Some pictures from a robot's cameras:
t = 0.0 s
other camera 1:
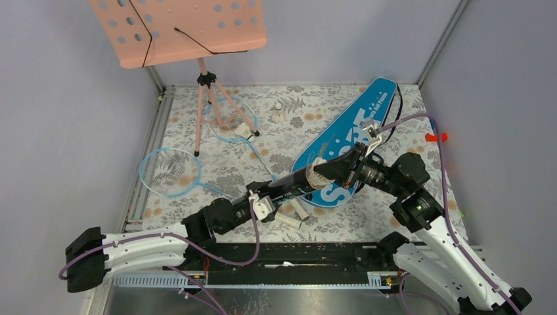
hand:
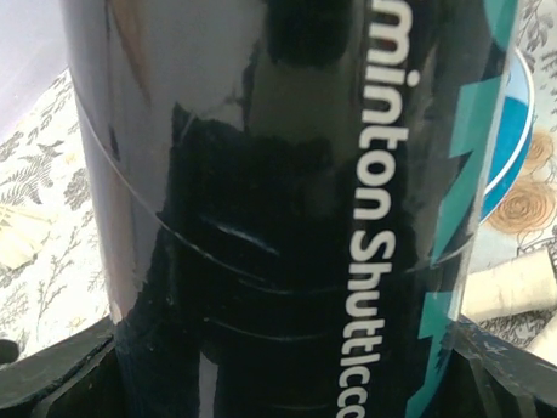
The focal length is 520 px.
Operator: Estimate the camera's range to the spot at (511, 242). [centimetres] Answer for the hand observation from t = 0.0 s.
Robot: Roughly 29.0 cm.
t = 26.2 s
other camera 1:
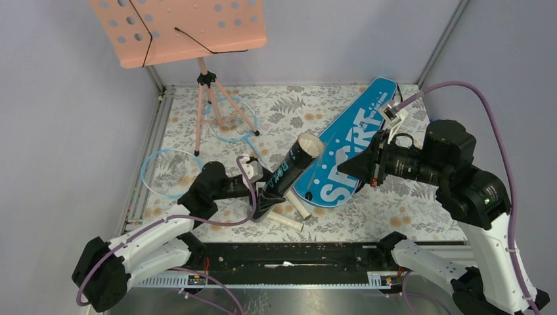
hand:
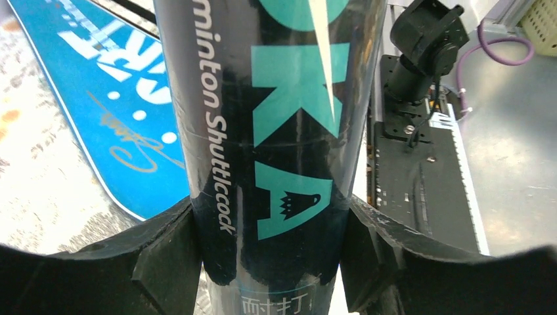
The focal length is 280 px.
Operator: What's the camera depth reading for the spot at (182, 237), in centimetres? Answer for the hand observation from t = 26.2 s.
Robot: 9.5 cm or so.
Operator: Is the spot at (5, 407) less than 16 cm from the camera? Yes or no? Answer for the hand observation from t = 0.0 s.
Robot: yes
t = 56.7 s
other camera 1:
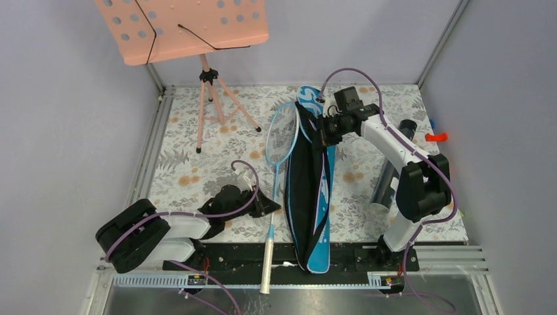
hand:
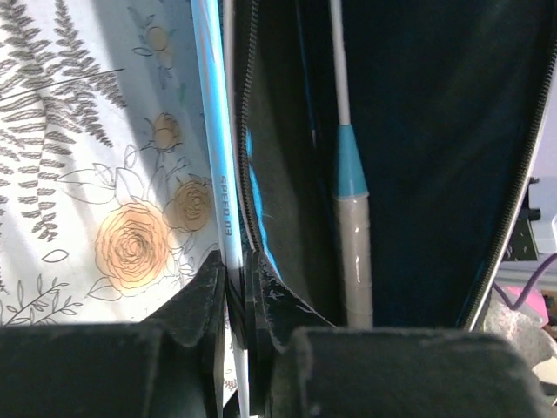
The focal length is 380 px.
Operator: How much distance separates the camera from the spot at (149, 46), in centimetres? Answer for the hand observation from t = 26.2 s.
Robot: I'd say 49.5 cm.
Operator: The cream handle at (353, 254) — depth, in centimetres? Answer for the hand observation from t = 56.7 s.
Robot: Maybe 25.3 cm.
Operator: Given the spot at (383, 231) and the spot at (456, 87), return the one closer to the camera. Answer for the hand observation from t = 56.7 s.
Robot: The spot at (456, 87) is closer to the camera.
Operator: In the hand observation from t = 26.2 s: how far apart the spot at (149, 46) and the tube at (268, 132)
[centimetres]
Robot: Roughly 51.8 cm.
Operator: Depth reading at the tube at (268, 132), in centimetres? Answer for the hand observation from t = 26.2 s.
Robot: 7.2 cm or so.
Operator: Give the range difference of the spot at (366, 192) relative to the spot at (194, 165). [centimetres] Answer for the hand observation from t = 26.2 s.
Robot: by 28.3 cm
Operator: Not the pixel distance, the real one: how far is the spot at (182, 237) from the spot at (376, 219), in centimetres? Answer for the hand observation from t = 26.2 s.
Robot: Straight line: 6.8 cm.
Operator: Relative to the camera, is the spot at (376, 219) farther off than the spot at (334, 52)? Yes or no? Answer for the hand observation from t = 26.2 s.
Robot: yes
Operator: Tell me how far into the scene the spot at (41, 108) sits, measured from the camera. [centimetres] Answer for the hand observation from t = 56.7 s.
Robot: Estimated at 12.8 cm.
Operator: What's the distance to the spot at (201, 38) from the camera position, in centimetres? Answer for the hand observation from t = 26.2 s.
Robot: About 6.4 cm.
